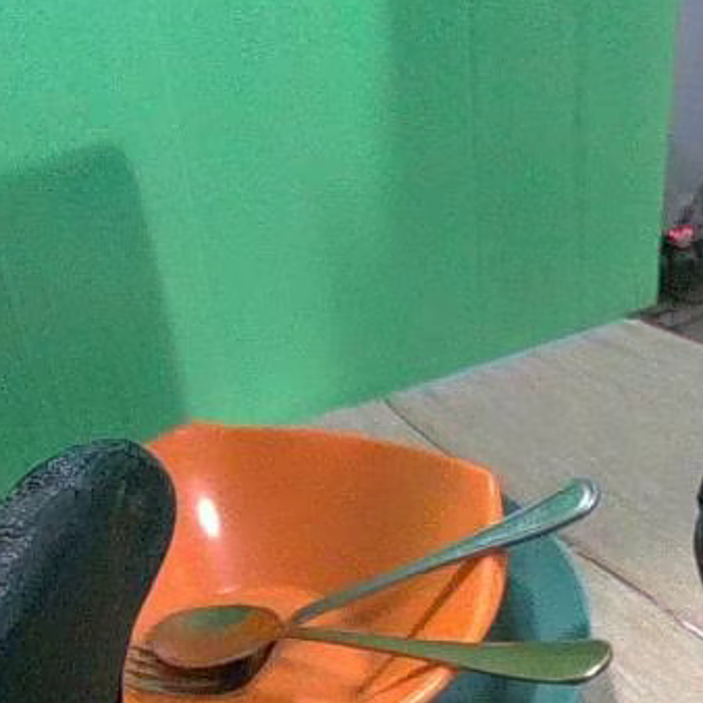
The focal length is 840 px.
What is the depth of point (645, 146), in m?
0.56
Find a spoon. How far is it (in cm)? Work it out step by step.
Pixel: (217, 633)
Opposite edges: (155, 653), (592, 509)
Size in pixels = sqrt((592 - 155)^2 + (653 - 509)^2) = 460 px
Actual size: about 16.3 cm
Depth = focal length * actual size / size in pixels = 840 * 16.3 / 460 = 29.8 cm
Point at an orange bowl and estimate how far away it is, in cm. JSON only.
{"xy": [258, 537], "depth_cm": 35.3}
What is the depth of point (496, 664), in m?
0.22
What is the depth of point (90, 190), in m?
0.40
